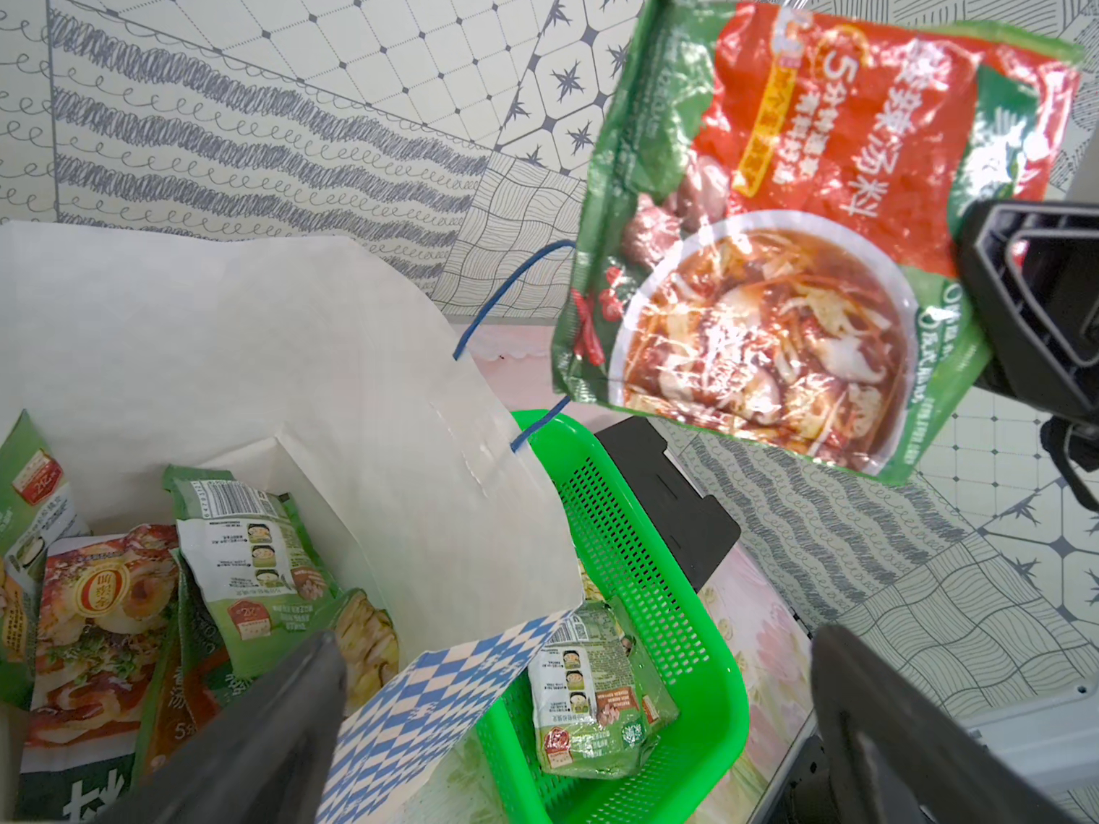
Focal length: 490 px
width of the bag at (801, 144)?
approximately 0.110 m
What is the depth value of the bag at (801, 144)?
approximately 0.138 m
